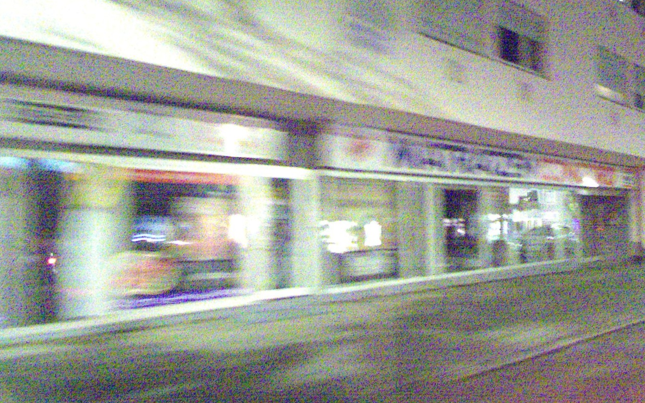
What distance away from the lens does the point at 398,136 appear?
389 inches

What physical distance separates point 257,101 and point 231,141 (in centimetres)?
72

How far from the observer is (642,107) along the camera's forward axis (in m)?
14.5

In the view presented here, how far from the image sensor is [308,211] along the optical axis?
8687 millimetres

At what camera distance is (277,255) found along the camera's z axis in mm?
9526

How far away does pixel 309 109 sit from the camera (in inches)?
323

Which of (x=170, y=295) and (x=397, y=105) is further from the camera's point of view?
(x=397, y=105)

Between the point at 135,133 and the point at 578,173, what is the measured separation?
490 inches

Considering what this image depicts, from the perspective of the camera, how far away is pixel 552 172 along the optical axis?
13.5 m

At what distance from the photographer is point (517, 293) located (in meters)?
9.46

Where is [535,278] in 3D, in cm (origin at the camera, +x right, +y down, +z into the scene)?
(519, 180, 1187)

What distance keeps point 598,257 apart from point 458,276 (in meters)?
9.10

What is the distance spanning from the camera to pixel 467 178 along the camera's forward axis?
1146 cm

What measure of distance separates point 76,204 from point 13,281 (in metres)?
1.24

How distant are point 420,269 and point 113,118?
23.0ft

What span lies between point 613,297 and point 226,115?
24.7 ft

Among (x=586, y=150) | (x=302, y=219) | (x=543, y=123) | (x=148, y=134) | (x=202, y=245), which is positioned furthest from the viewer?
(x=586, y=150)

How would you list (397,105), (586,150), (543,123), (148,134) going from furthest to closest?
(586,150), (543,123), (397,105), (148,134)

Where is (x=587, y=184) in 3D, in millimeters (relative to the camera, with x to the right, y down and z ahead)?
(8221, -522, 15075)

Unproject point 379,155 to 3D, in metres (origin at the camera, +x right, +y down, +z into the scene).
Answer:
(1.09, -0.85, 9.62)

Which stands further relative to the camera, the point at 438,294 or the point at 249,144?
the point at 438,294

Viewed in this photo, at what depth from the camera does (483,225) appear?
11.8 m

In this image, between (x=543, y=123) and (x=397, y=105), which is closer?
(x=397, y=105)
